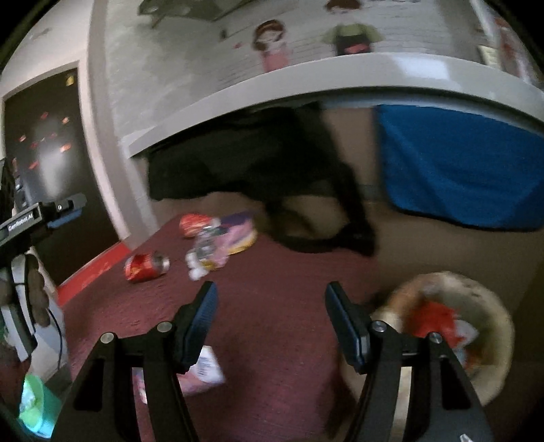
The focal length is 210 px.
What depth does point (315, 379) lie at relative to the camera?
19.7 centimetres

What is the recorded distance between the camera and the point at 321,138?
261 mm

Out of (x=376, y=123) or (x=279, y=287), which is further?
(x=279, y=287)

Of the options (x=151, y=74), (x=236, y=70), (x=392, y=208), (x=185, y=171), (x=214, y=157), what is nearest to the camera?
(x=392, y=208)

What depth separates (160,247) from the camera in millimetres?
522

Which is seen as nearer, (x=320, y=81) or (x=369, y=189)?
(x=320, y=81)

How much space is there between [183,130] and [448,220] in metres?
0.60

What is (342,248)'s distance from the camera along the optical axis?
0.38 m

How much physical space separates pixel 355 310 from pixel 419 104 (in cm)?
29.5

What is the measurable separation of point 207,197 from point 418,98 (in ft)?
1.79

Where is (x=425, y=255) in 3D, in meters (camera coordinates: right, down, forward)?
(0.270, 0.045, 0.294)

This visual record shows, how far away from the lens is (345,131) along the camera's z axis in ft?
0.94

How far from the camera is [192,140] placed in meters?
0.47

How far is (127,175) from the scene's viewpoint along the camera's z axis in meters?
0.75

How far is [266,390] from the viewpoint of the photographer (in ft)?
0.60

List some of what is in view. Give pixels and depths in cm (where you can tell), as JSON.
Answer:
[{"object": "crushed red can", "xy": [146, 267], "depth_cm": 38.1}, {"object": "trash bag", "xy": [490, 326]}, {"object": "maroon carpet", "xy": [282, 292], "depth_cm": 31.6}]

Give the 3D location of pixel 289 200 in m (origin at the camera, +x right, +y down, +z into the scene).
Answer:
(0.037, -0.059, 0.411)

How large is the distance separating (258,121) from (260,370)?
38.4cm
